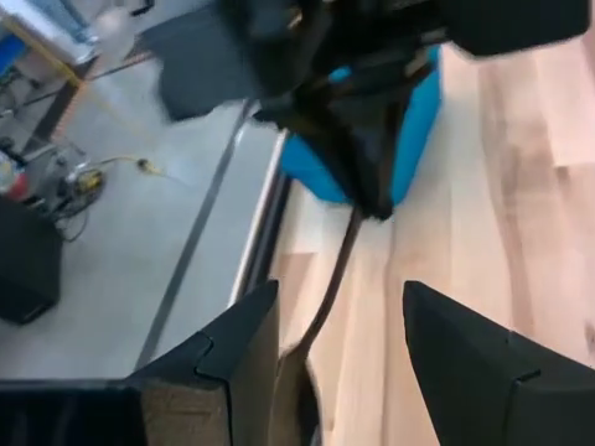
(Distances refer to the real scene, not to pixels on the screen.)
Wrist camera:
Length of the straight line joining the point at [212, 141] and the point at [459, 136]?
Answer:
201.7 centimetres
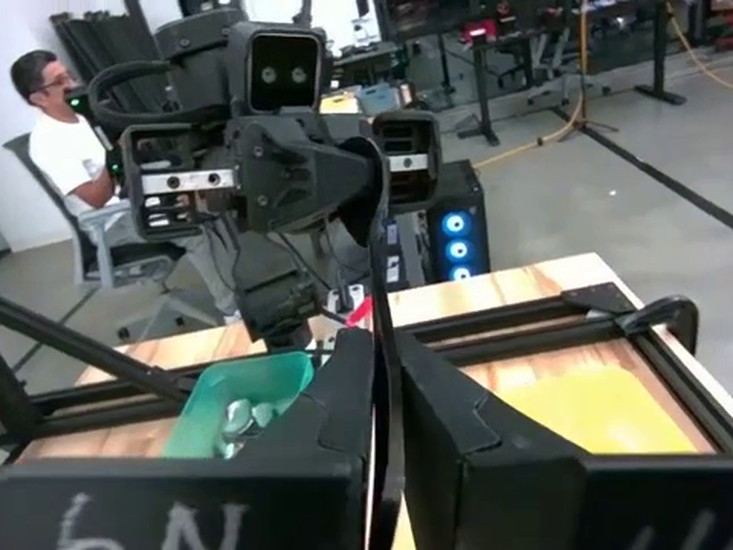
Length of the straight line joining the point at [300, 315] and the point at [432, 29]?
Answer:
389.5 centimetres
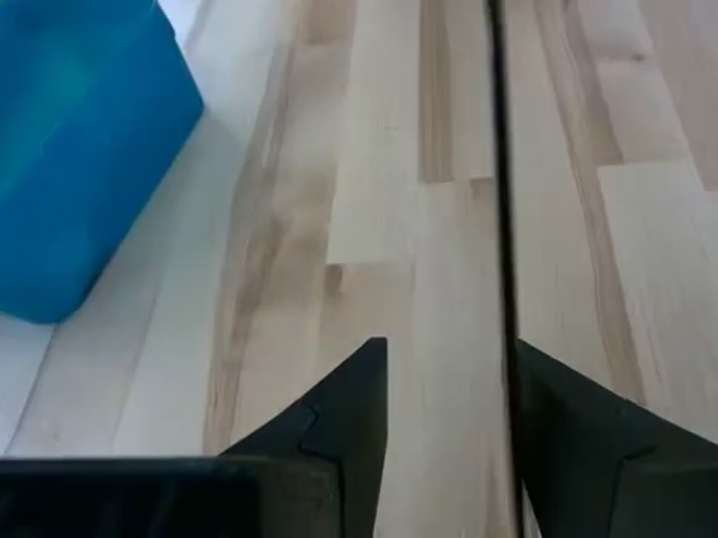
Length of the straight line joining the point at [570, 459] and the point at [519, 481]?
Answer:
11.2 centimetres
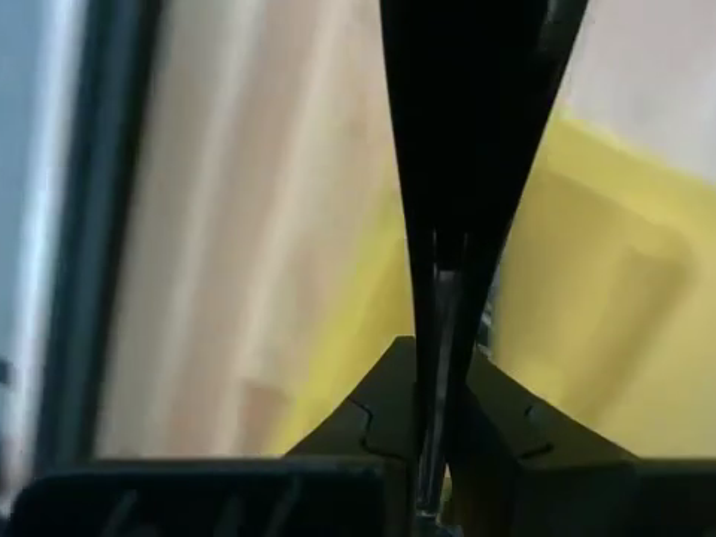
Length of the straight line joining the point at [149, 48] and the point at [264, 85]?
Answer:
4.1 centimetres
